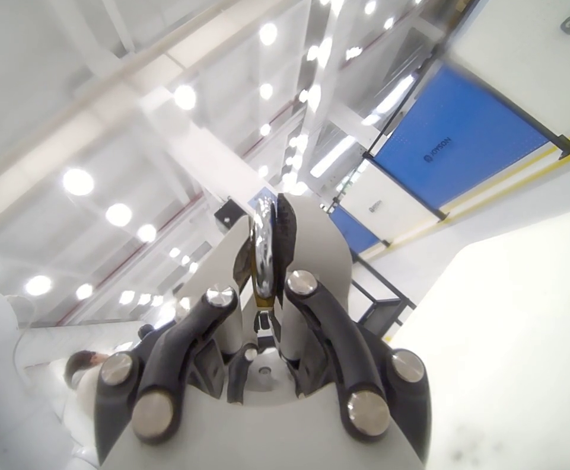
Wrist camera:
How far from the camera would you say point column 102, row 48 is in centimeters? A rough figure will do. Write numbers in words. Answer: two hundred twenty-nine centimetres
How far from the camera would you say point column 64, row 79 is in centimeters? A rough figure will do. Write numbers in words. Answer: two hundred twenty-five centimetres
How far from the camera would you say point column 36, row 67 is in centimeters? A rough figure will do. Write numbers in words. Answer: two hundred two centimetres
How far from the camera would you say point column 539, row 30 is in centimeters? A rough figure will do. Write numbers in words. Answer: one hundred fifty-three centimetres
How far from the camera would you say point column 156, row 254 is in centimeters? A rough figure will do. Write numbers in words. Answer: five hundred thirty-five centimetres
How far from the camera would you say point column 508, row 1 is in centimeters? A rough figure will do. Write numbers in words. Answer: one hundred fifty-one centimetres
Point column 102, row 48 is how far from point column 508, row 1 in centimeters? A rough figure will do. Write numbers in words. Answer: three hundred three centimetres
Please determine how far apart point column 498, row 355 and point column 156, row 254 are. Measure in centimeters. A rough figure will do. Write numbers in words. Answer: five hundred sixty-eight centimetres
